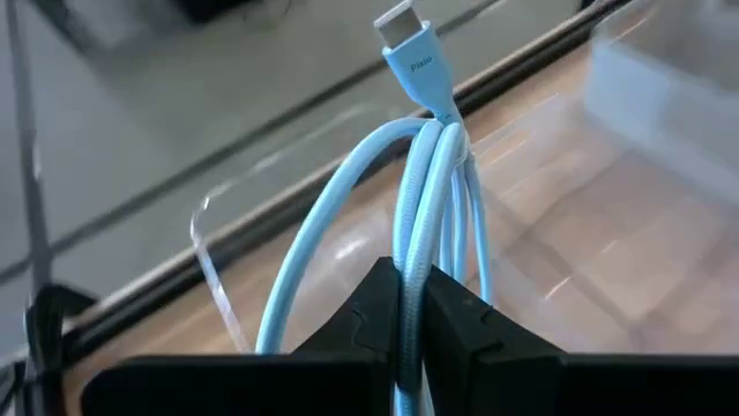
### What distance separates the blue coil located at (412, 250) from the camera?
9.5 centimetres

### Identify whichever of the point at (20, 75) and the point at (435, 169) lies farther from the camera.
the point at (20, 75)

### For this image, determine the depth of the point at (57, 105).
201.5 centimetres

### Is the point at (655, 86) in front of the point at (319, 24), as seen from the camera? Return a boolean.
true

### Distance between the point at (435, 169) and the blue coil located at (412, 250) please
2.6 centimetres

